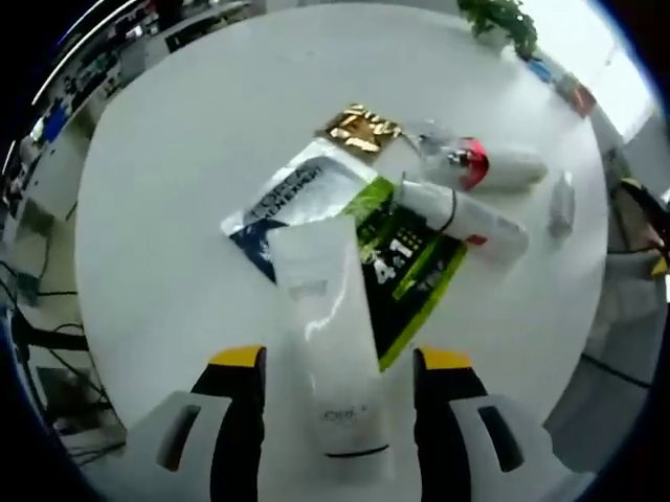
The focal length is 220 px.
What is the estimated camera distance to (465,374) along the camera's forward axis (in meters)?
0.073

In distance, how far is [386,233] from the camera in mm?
159

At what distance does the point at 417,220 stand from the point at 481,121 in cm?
20.7

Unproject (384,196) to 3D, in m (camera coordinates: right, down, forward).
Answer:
(0.035, -0.042, 0.169)

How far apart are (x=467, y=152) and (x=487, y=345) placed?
6.32 inches

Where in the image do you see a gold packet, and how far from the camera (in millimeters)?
(361,123), 195 millimeters

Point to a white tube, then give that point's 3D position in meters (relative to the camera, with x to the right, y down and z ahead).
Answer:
(333, 345), at (-0.004, 0.056, 0.122)

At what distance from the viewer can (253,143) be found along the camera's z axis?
187 millimetres

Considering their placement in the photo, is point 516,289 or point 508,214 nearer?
point 516,289

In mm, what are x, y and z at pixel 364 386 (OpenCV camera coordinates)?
(14, 80, 113)

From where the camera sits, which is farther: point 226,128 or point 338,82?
point 338,82

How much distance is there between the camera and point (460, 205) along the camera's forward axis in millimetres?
140

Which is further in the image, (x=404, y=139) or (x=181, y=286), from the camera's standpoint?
(x=404, y=139)

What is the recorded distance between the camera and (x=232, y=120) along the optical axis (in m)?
0.198

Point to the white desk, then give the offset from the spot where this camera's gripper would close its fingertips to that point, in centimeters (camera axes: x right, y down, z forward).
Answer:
(178, 178), offset (-16.2, -12.3, 5.0)

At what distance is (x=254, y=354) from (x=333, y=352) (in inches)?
1.85

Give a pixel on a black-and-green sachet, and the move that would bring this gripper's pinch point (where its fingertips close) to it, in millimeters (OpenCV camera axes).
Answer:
(414, 267), offset (55, -38, 29)

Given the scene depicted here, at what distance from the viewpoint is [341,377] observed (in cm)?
11.4

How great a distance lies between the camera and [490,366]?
134mm

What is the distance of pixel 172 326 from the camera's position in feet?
0.438

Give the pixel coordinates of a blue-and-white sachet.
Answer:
(288, 204)

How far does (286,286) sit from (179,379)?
0.125 m
